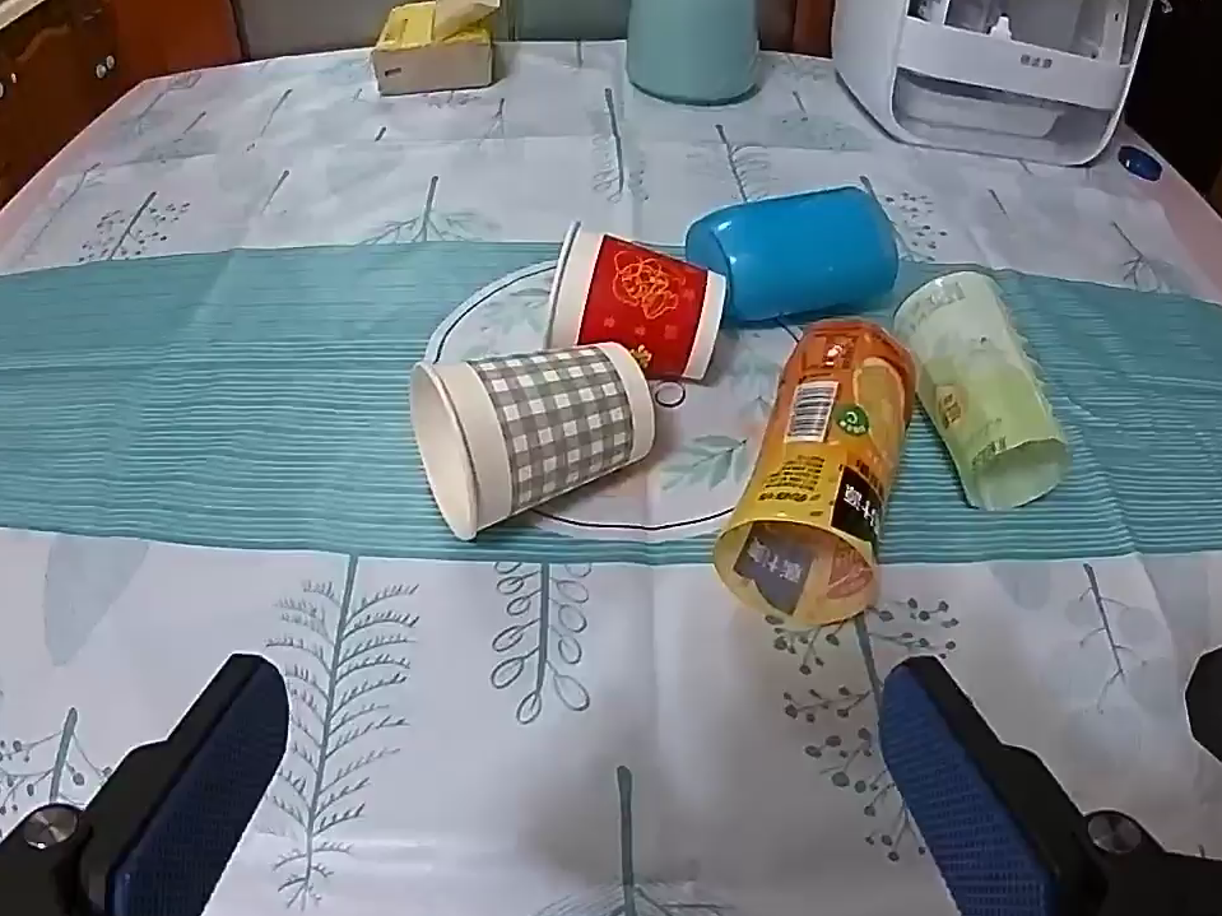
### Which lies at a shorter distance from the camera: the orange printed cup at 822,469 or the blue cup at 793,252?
The orange printed cup.

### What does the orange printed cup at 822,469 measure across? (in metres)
0.055 metres.

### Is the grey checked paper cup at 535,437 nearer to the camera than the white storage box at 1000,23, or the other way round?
The grey checked paper cup.

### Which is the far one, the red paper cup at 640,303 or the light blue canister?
The light blue canister.

